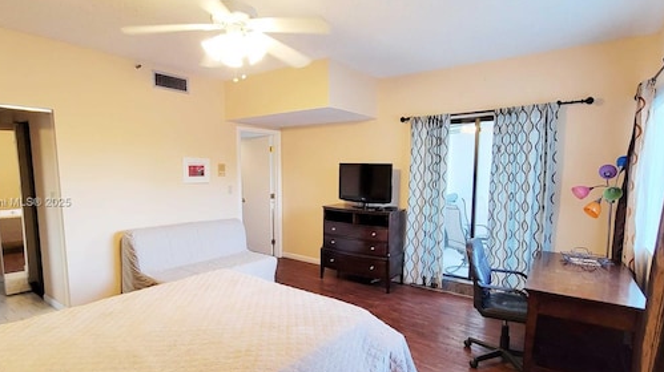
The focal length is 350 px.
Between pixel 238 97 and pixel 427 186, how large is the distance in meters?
2.56

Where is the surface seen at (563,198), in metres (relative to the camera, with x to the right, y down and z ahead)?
(2.26, 0.13, 3.42)

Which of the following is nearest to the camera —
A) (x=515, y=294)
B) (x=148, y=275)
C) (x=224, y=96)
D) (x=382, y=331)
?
(x=382, y=331)

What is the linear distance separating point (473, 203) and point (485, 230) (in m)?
0.33

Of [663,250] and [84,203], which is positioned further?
[84,203]

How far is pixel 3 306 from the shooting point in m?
3.30

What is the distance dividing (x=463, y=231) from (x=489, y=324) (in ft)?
4.35

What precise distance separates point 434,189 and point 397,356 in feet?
8.14

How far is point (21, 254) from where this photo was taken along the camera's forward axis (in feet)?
11.5

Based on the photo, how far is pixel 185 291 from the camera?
2.23 m

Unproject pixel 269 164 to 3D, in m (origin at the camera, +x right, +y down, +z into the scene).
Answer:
(-0.98, -0.33, 5.44)

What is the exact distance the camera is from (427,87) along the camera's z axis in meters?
4.15

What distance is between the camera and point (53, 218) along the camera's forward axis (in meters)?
3.28

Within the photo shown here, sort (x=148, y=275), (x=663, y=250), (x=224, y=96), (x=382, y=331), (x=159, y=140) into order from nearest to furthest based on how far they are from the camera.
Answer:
(x=663, y=250)
(x=382, y=331)
(x=148, y=275)
(x=159, y=140)
(x=224, y=96)

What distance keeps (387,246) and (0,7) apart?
3.90 metres

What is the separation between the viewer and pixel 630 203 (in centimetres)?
269

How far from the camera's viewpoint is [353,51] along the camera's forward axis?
11.1ft

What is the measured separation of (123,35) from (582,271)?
4.09 meters

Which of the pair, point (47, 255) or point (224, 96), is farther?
point (224, 96)

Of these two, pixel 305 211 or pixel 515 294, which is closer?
pixel 515 294

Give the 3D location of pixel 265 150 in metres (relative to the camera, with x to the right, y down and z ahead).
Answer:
(-1.05, -0.54, 5.48)

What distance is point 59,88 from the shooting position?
10.3 ft

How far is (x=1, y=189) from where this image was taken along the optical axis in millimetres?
3262
